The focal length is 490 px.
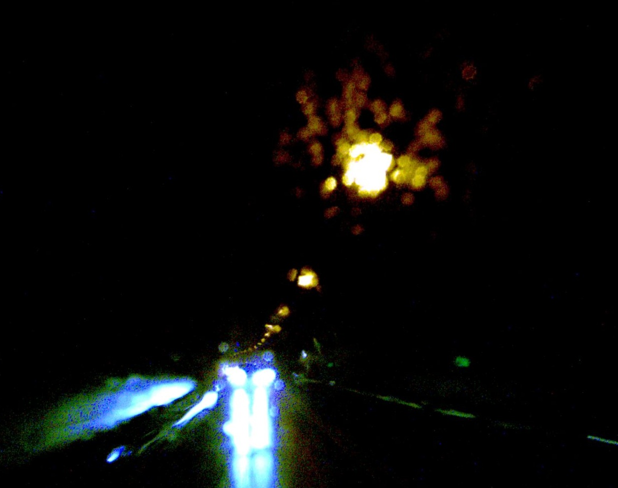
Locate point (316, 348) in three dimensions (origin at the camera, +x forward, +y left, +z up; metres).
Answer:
(50.69, -0.74, -10.64)

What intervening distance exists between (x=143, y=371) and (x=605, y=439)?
11968 mm

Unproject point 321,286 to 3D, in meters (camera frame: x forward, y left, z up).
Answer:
(22.94, -0.51, -1.87)

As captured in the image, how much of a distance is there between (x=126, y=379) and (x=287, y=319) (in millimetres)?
28329

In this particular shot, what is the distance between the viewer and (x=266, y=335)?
6196 centimetres

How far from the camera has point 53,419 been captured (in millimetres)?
7414

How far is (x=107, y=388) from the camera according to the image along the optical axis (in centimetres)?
1076

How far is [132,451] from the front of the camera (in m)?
8.15

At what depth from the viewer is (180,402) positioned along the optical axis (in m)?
18.7

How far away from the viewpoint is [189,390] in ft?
77.3

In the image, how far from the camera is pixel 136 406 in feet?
42.6

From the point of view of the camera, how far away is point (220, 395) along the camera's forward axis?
2527 centimetres

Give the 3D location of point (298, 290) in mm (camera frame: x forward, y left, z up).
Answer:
(24047, 560, -2162)

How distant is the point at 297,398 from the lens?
66.9 ft

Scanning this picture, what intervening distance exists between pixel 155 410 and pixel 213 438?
17.6 feet

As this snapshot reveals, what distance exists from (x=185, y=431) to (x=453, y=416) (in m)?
7.06

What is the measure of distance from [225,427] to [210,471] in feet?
17.8
